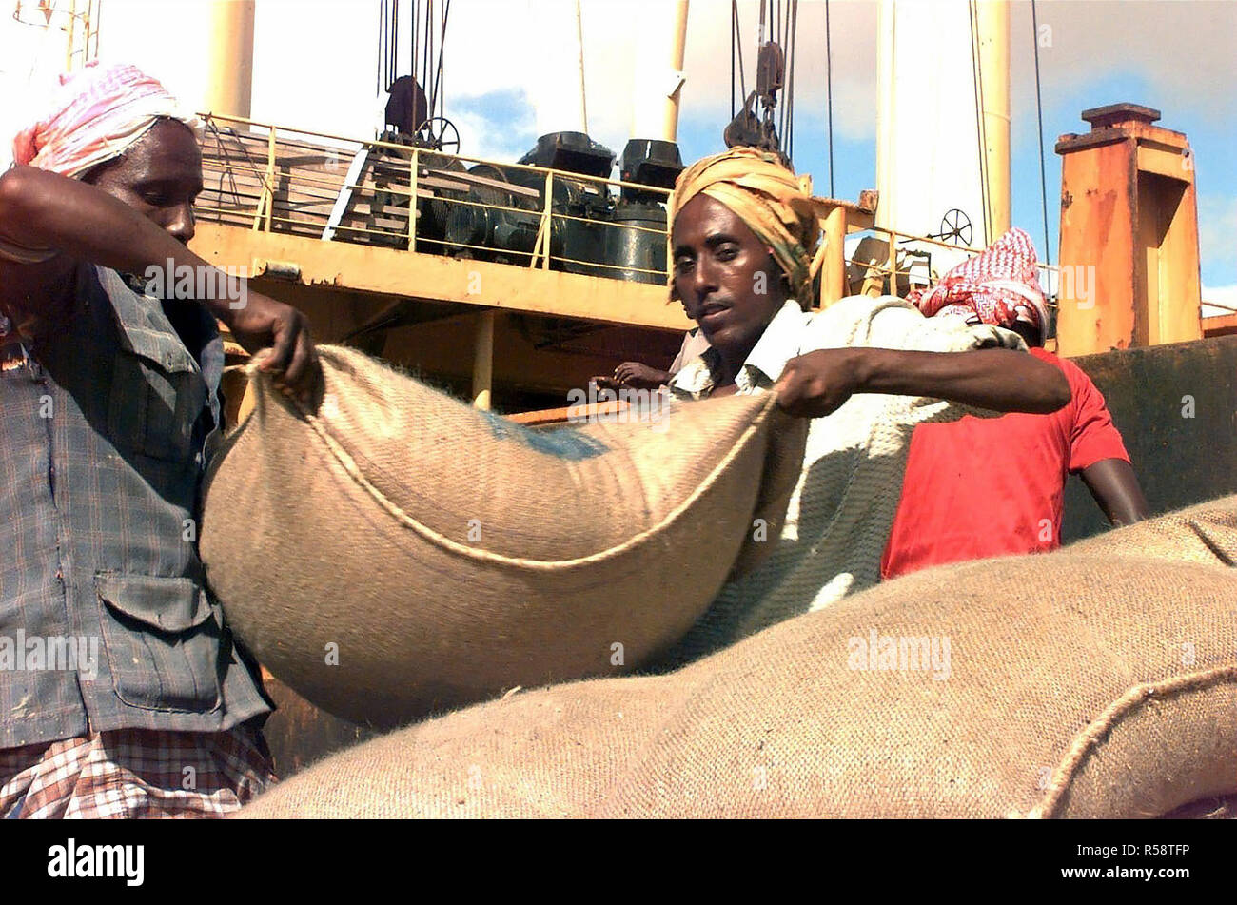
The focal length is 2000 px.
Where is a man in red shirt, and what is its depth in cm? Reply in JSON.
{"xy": [1005, 450], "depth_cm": 364.6}
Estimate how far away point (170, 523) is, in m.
2.543
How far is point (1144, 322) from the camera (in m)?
4.845
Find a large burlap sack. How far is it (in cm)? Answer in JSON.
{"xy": [478, 540], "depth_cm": 233.5}
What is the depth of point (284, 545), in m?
2.364
